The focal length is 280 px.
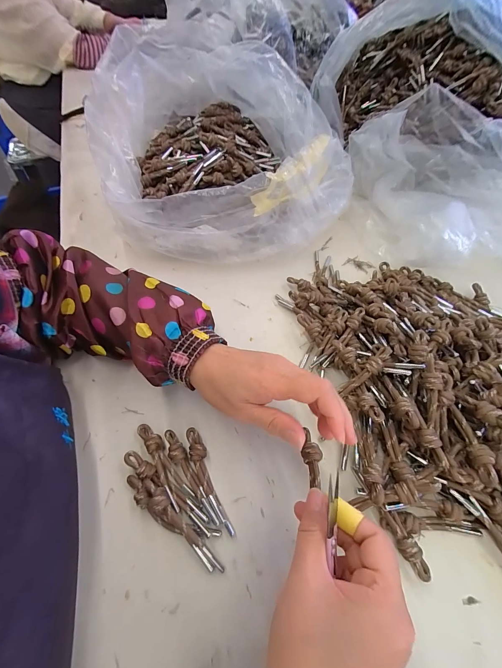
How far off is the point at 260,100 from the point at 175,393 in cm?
44.0

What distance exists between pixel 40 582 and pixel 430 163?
68.5 centimetres

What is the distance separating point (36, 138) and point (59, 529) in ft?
5.67

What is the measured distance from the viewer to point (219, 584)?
21.2 centimetres

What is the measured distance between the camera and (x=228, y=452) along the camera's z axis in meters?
0.27

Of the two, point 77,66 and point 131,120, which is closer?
point 131,120

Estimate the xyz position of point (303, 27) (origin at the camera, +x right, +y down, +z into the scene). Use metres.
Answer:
(0.092, -0.547, 0.518)

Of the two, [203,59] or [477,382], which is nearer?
[477,382]

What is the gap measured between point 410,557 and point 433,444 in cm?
8.7

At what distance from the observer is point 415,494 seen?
0.22m

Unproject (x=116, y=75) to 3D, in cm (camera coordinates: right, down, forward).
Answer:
(-20.3, -38.7, 41.9)

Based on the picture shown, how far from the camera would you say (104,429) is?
27.6 cm

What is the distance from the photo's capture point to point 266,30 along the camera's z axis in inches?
19.86

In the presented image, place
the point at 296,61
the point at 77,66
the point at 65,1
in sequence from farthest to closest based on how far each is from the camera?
the point at 65,1 → the point at 77,66 → the point at 296,61

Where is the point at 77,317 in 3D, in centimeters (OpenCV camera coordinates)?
(-17.5, -1.6, 27.4)

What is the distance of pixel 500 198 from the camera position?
1.429 feet

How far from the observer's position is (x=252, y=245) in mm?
398

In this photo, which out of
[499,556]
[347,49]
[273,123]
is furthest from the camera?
[273,123]

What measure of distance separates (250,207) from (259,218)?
0.061ft

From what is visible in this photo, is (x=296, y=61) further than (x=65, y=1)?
No

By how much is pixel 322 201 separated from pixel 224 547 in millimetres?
396

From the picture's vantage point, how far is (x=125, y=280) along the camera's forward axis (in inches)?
11.44

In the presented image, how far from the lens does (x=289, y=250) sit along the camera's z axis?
406 millimetres
